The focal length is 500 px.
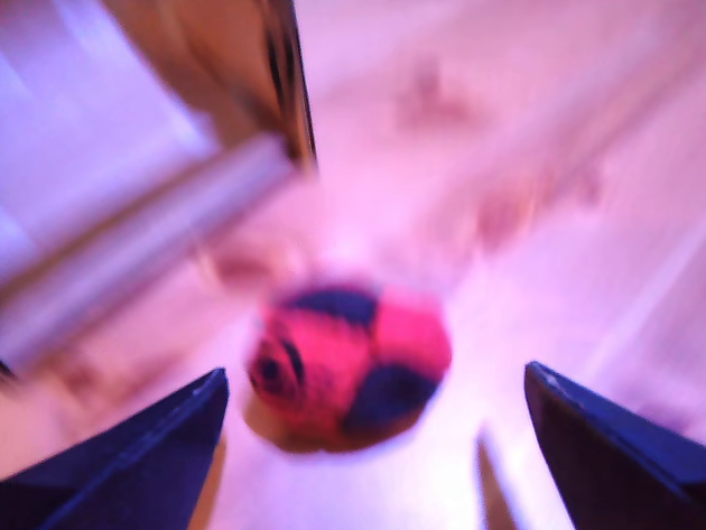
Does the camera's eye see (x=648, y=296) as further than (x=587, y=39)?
No

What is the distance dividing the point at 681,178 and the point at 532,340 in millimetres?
94

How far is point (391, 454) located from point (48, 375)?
105 millimetres

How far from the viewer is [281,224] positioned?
0.601 ft

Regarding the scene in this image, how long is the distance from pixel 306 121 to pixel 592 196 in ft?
0.366

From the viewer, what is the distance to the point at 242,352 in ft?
0.511

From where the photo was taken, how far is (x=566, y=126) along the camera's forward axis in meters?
0.207

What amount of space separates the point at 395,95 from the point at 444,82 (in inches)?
0.92

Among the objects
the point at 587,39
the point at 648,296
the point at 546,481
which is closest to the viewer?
the point at 546,481

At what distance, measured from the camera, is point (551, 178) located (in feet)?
0.627

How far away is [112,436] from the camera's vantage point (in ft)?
0.302

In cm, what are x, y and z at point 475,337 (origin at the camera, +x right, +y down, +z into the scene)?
(3.8, 2.3, 15.6)

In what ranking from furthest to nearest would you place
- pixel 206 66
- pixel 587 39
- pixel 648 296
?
1. pixel 587 39
2. pixel 206 66
3. pixel 648 296

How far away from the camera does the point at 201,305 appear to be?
16.6 cm

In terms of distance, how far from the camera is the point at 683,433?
13.9 centimetres

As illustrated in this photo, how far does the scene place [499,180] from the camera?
19.2 centimetres

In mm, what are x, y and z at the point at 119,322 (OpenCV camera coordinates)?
(-75, 18, 163)

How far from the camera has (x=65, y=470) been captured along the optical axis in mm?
80

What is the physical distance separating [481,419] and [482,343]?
0.024 metres

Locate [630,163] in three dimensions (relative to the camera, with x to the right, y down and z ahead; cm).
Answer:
(10.6, -3.9, 19.4)

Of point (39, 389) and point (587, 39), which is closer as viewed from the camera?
point (39, 389)

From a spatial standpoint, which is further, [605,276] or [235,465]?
[605,276]

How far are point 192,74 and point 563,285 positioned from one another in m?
0.156
